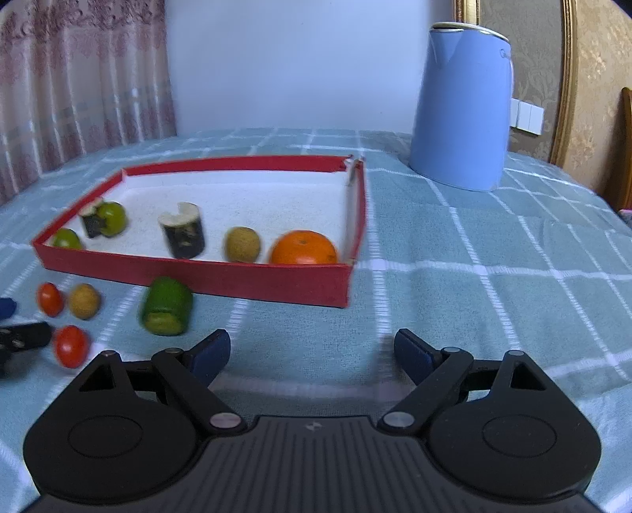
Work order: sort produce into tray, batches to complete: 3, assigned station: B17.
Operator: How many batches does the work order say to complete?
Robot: The work order says to complete 3 batches.
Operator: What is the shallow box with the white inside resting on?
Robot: It is resting on a table covered with a checked cloth.
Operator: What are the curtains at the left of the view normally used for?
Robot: Curtains are normally used to cover a window, blocking light and giving privacy.
Operator: From where this photo was taken, how far away is the red box at pixel (245,281)?
Robot: 17.8 cm.
Operator: Seen from the camera, which is farther off, the orange at pixel (304,248) or the blue kettle at pixel (462,107)?
Robot: The blue kettle.
Operator: distance camera the point at (187,37)
Robot: 94.0 cm.
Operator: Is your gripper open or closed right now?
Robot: My gripper is open, with a wide gap between its two fingers.
Operator: How far off is the point at (414,94) from whoever took this picture?
Robot: 84.0 cm.
